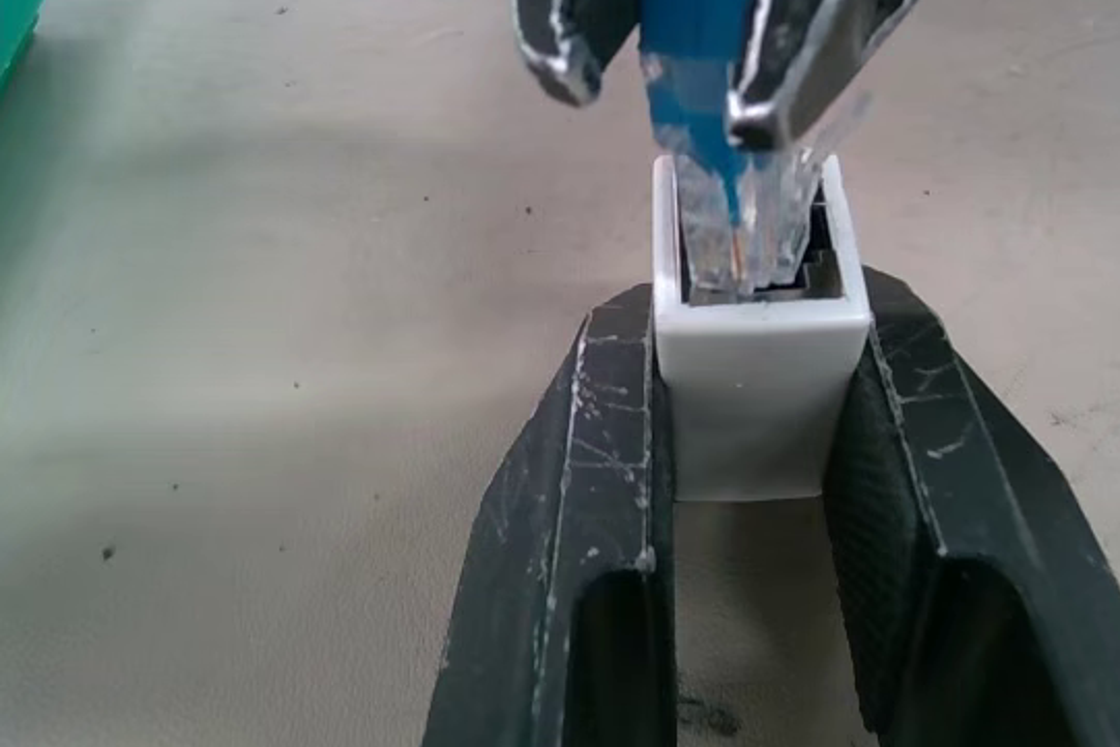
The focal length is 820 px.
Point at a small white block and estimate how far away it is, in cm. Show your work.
Pixel: (756, 373)
Edges: (655, 329), (868, 329)
Size in the image = 868 − 655 = 213 px
True size ≈ 1.8 cm
Depth = focal length × true size / size in the image = 820 × 1.8 / 213 = 6.9 cm
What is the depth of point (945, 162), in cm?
11.1
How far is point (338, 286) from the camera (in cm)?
10.5
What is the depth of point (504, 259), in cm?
10.6
